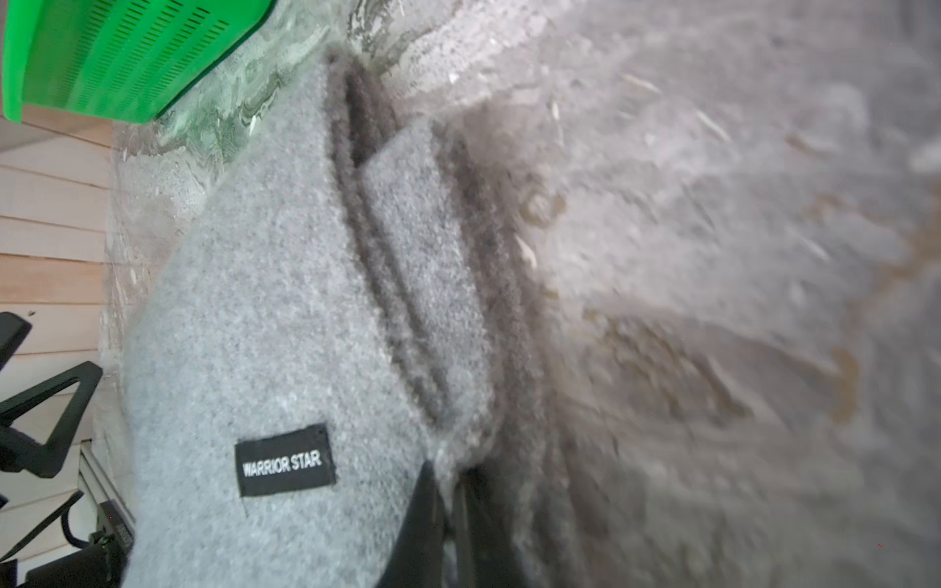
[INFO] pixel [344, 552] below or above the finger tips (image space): below
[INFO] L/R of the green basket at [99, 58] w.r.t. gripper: left
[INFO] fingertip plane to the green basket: 21 cm
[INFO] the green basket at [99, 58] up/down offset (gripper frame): up by 12 cm
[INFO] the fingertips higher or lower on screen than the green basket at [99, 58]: lower
